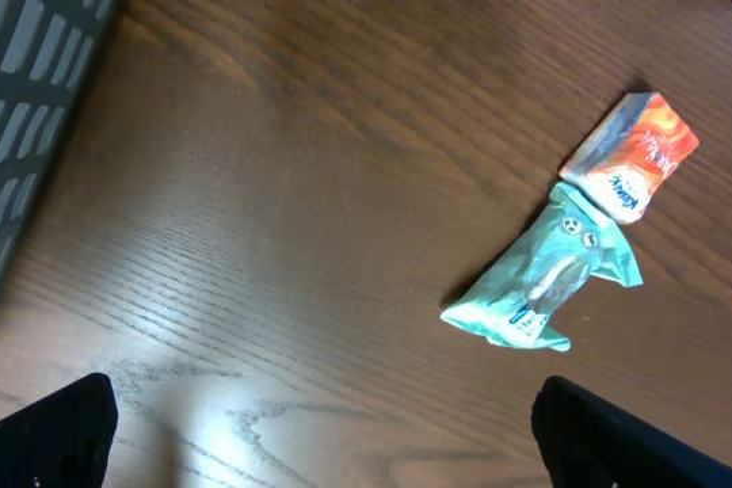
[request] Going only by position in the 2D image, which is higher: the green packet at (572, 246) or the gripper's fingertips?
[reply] In the 2D image, the green packet at (572, 246) appears higher than the gripper's fingertips.
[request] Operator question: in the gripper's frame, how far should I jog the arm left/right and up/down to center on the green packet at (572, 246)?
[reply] Aligning the claw with the green packet at (572, 246) in the gripper's frame takes 163 mm to the right and 53 mm down.
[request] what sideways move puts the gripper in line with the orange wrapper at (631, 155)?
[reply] I need to move sideways to line up with the orange wrapper at (631, 155), and the move is 197 mm to the right.
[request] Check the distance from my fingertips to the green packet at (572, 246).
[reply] The green packet at (572, 246) is located 251 mm from the end effector's fingertips.
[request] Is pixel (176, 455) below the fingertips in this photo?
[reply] Yes.
